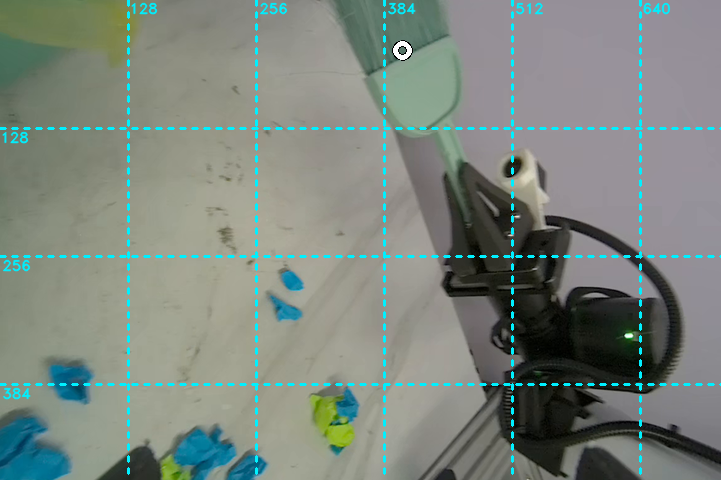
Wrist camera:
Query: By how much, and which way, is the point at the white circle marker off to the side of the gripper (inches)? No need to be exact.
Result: Roughly 1 inch to the right for the point at the white circle marker.
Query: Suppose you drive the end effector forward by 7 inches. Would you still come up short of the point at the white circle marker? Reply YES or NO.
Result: YES
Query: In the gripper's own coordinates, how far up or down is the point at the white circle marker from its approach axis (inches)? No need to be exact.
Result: Shift 3 inches up to line up.
